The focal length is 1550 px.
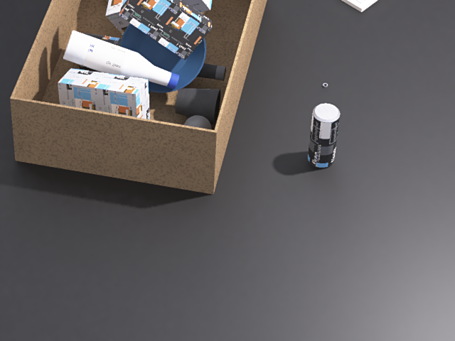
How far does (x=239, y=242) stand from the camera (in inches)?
116.08

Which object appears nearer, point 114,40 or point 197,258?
point 197,258

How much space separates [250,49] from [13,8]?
538mm

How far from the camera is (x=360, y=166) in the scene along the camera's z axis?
3101 millimetres

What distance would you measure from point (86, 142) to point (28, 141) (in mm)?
120

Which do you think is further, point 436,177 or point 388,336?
point 436,177

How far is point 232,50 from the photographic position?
331.9 centimetres

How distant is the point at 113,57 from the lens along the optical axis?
10.133 ft

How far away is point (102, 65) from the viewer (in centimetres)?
309.2

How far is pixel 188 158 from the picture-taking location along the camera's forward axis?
2.974m

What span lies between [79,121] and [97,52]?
18.9 centimetres

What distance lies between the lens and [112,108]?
304.6 centimetres

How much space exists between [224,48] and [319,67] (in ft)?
0.683

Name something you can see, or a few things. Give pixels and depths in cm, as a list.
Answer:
- bottle (114, 60): 308.9 cm
- box (168, 23): 309.9 cm

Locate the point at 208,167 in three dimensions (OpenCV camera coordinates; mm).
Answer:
(-36, -6, 2980)

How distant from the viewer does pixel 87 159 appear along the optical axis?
303.0 cm

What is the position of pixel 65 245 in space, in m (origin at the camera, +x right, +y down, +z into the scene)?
(-0.306, 0.141, 2.926)

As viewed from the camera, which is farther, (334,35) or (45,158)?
(334,35)
